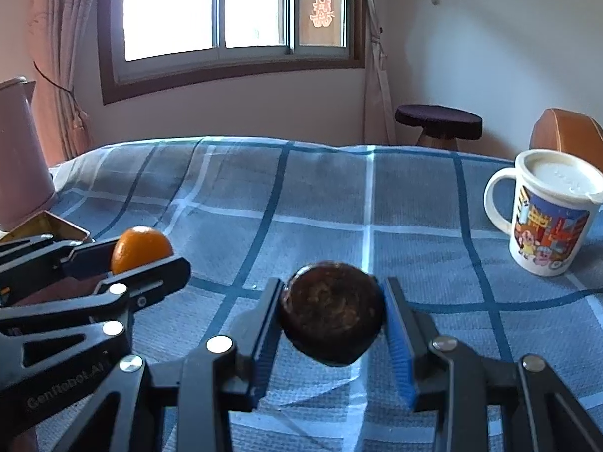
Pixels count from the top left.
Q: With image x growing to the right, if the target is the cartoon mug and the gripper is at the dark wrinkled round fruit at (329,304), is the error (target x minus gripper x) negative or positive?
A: Positive
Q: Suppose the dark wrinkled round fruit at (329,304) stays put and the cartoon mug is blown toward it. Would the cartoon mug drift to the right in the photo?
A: No
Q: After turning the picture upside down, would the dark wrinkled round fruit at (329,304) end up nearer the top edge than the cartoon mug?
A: Yes
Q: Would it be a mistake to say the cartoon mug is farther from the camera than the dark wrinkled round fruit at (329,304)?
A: No
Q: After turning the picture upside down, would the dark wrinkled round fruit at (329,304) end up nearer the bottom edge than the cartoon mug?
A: No
